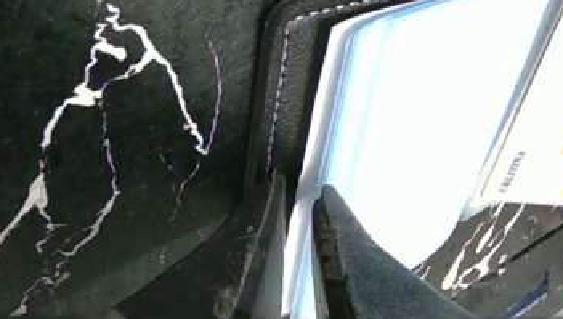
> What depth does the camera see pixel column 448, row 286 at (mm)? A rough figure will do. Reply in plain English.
290 mm or so.
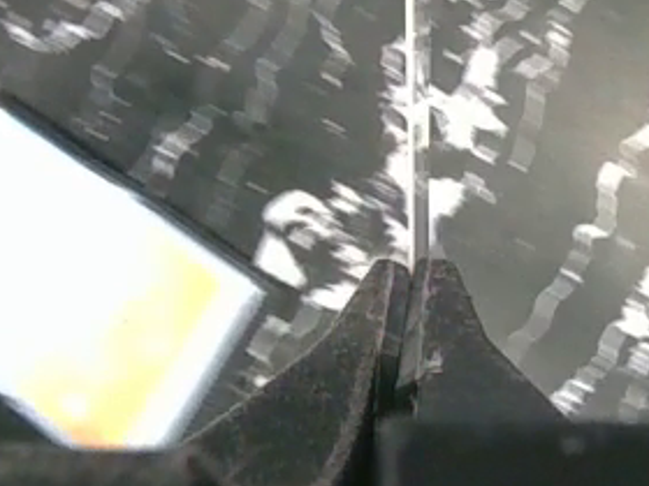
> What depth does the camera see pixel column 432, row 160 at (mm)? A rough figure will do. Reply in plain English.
377 mm or so.
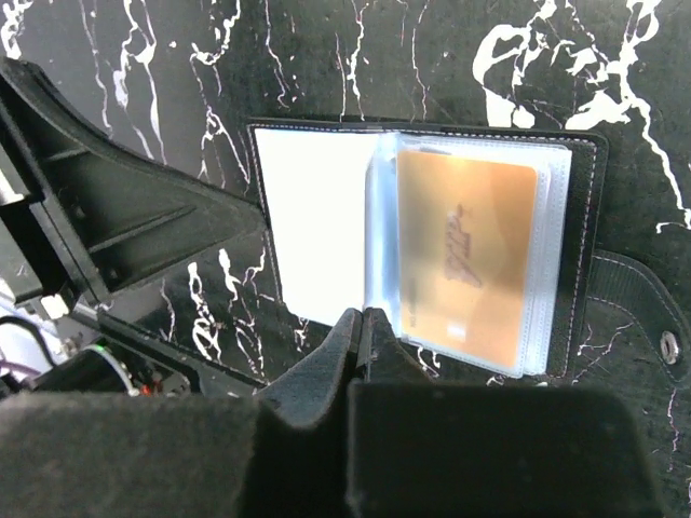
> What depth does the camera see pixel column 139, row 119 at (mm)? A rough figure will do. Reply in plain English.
276 mm or so.
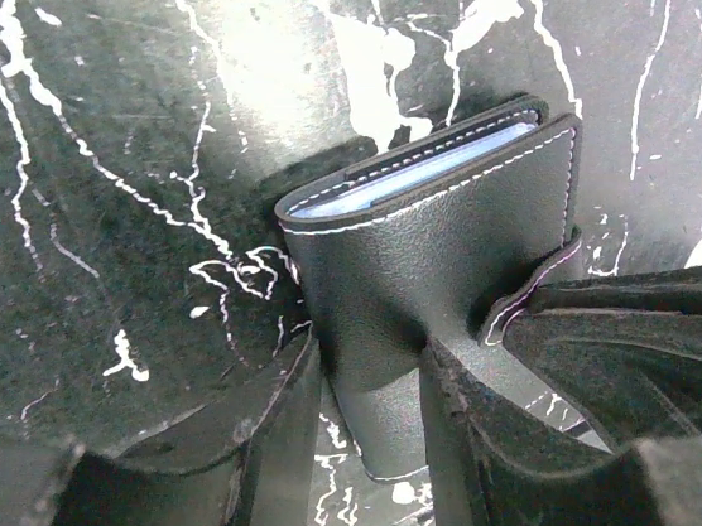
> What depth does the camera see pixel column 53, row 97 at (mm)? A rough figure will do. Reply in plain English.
95 mm or so.
